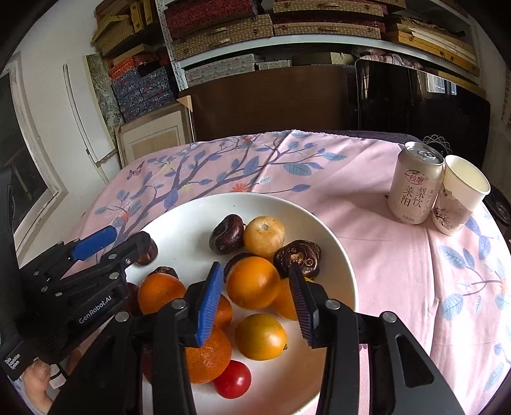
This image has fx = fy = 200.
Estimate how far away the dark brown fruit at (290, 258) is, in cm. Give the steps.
Physical span ≈ 4.1 cm
Opposite edges: (273, 258), (319, 260)
Span in the image = sqrt((319 - 273)^2 + (260 - 258)^2) = 46 px
Distance from the camera = focal length * physical span / span in the image = 200 * 4.1 / 46 = 17.8 cm
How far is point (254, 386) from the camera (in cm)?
11.1
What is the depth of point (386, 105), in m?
0.641
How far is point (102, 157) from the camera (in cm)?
101.1
